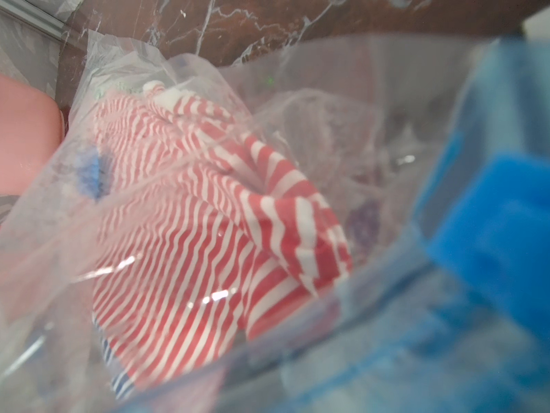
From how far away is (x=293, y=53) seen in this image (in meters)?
0.14

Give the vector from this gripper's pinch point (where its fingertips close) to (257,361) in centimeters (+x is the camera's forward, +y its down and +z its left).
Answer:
(1.4, 1.7, -0.2)

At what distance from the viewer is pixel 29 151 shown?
11.88 inches

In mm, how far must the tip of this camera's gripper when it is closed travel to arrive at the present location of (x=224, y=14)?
202

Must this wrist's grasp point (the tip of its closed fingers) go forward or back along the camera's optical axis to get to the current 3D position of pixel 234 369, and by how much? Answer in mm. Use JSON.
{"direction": "back", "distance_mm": 24}

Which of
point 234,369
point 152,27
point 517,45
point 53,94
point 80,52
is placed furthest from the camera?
point 53,94

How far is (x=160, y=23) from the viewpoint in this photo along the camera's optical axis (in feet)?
0.71

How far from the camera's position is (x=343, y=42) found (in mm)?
126

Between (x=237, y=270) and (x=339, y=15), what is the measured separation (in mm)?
136

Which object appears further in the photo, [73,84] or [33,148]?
[73,84]

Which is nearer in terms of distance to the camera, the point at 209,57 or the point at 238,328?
the point at 238,328

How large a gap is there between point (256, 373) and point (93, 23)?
1.543ft

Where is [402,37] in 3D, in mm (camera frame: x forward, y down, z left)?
(112, -70, -56)

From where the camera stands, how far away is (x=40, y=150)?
312 millimetres

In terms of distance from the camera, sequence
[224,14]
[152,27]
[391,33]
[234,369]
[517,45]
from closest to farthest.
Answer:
[234,369], [517,45], [391,33], [224,14], [152,27]

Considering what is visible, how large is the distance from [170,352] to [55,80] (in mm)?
550

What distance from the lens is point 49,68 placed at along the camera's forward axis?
43.0 centimetres

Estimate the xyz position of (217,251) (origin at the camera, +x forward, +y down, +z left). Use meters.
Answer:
(0.131, 0.024, 0.034)

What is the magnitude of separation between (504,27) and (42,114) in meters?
0.50

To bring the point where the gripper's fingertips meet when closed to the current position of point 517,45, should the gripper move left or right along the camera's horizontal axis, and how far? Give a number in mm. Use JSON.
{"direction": "right", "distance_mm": 95}

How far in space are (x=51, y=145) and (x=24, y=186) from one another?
7.4 centimetres

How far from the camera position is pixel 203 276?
0.441 feet

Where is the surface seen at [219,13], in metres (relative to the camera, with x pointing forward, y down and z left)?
(0.175, -0.137, 0.043)

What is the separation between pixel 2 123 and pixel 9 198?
213 mm

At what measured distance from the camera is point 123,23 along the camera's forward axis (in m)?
0.26

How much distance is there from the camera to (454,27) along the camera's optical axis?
10.2 centimetres

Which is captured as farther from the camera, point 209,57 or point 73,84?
point 73,84
